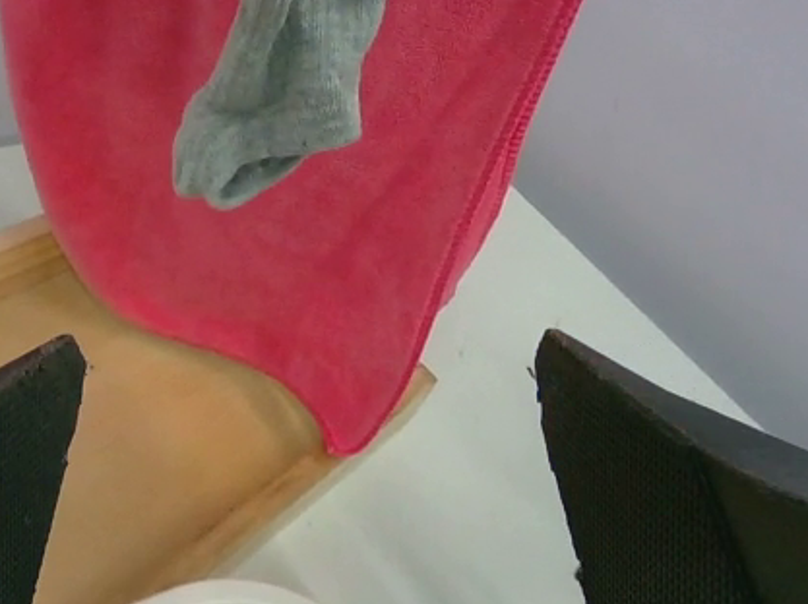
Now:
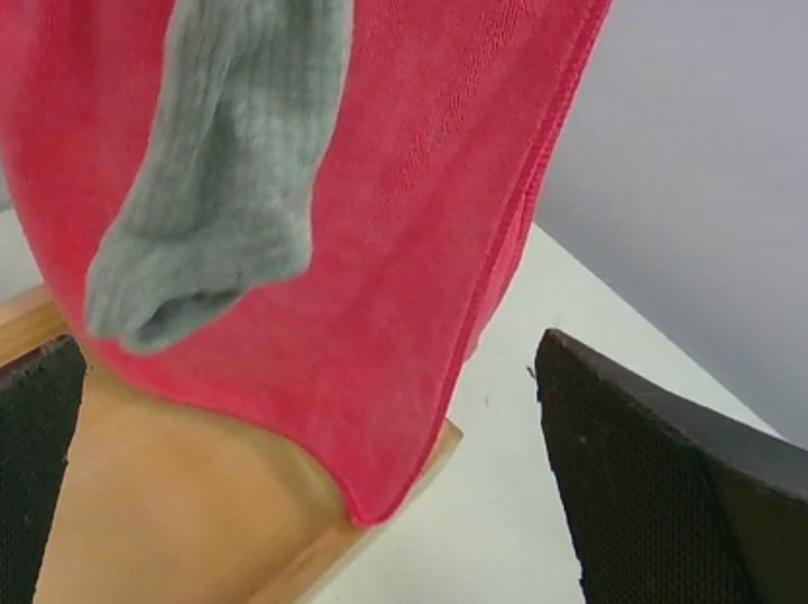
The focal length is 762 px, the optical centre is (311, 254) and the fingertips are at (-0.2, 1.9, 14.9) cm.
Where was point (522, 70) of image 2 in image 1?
[512, 23]
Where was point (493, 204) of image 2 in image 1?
[478, 152]
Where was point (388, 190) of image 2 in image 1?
[380, 134]
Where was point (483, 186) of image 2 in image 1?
[470, 135]
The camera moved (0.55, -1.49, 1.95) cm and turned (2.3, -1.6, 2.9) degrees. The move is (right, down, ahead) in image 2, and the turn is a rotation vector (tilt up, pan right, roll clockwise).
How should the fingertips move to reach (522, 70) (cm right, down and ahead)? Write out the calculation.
Same point in image 1: (512, 23)
Lens distortion: small, but the point shifts too little to triangulate reliably
Depth ≈ 26.7 cm
Right of the camera = (x − centre x) × depth / focal length = (522 − 311) × 26.7 / 762 = 7.4 cm
Down from the camera = (y − centre y) × depth / focal length = (70 − 254) × 26.7 / 762 = -6.4 cm
Offset = (right, down, depth) − fingertips = (7.4, -6.4, 26.7) − (-0.2, 1.9, 14.9) = (7.6, -8.3, 11.8) cm
If I closed now, would that point be between the fingertips? no
